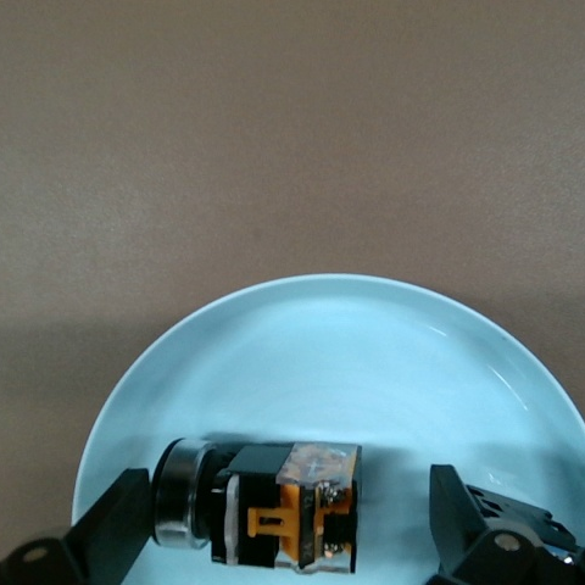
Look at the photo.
The orange switch @ column 283, row 508 stays where it is. Does the light blue plate @ column 344, row 354 need to move up or down in the image to get there? down
Would the light blue plate @ column 344, row 354 require a move to the left to line up with the stationary gripper? True or false? true
